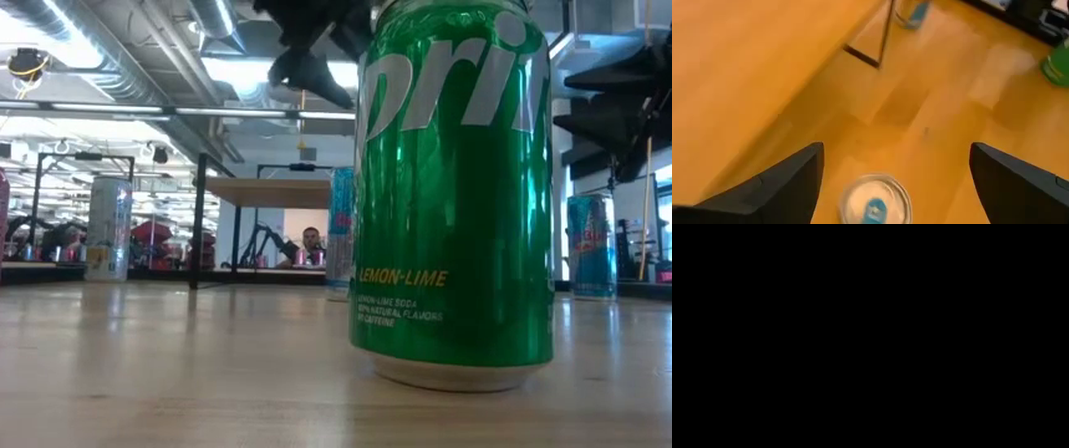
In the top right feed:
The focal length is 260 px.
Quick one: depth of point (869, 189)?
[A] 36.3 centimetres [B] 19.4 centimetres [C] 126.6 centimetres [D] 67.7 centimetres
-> B
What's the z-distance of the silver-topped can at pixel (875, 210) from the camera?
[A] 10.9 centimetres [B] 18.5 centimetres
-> B
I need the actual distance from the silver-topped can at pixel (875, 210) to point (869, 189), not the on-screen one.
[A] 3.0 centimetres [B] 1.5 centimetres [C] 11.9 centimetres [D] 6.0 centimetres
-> B
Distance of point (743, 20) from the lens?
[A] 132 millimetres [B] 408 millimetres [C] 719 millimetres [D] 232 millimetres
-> D
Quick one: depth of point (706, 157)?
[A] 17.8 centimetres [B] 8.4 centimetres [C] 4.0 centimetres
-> A
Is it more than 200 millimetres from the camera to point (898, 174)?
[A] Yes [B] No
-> A
